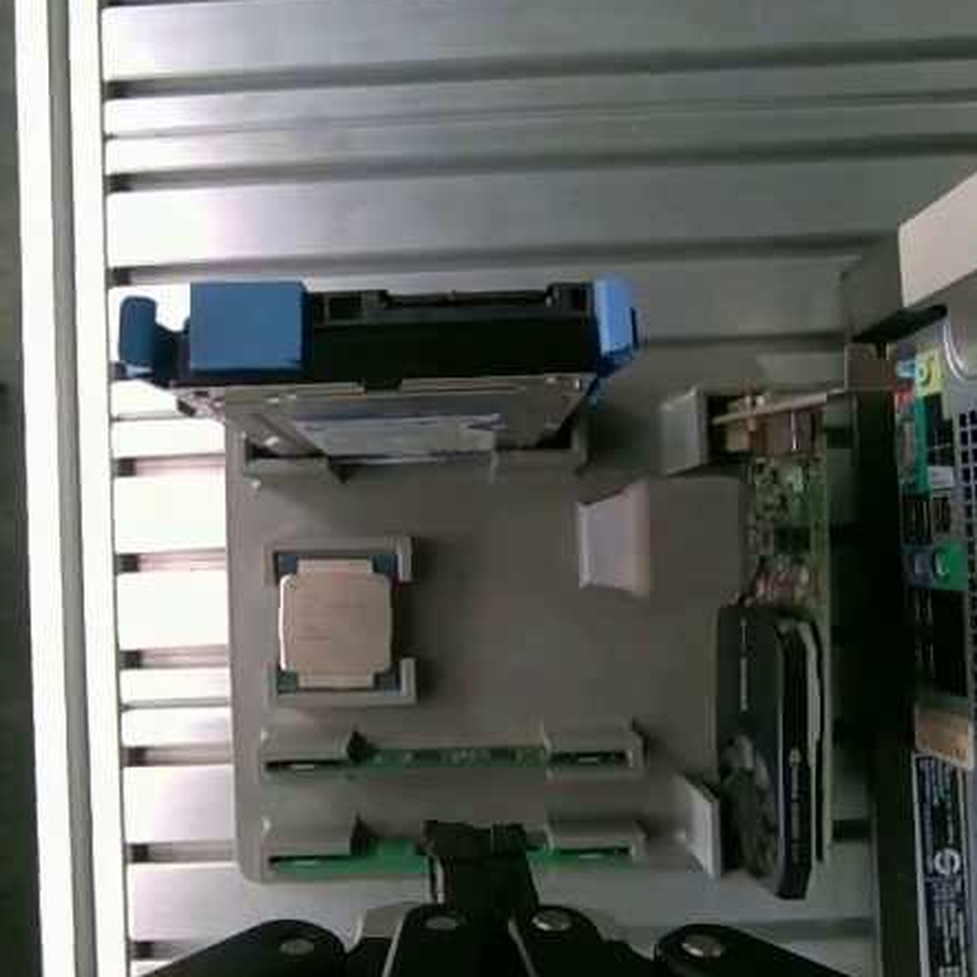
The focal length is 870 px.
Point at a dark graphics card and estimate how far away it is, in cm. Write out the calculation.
Position in the image: (774, 743)
Edges: (770, 608), (770, 891)
Size in pixels = 891 - 608 = 283 px
Actual size ≈ 9.2 cm
Depth = focal length · actual size / size in pixels = 870 · 9.2 / 283 = 28.3 cm
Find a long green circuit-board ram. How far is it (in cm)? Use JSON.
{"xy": [396, 852], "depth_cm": 33.2}
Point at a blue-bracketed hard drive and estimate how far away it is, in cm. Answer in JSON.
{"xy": [383, 396], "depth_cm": 21.3}
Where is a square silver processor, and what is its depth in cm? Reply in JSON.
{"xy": [343, 622], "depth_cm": 33.5}
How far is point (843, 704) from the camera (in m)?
0.352
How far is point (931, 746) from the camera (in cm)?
31.8
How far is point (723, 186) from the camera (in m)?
0.358
